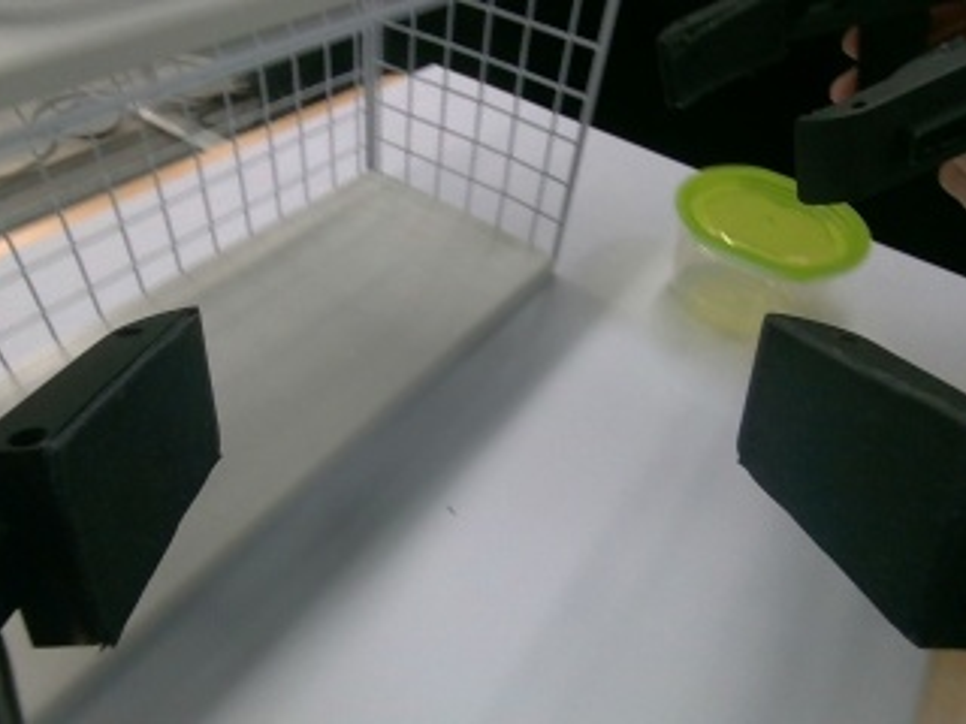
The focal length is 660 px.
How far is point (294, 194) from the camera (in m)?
0.45
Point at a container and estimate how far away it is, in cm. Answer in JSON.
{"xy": [765, 248], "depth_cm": 35.6}
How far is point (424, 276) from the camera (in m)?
0.38
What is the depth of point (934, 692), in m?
0.25
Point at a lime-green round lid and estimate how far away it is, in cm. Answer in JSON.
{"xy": [744, 212], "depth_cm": 37.5}
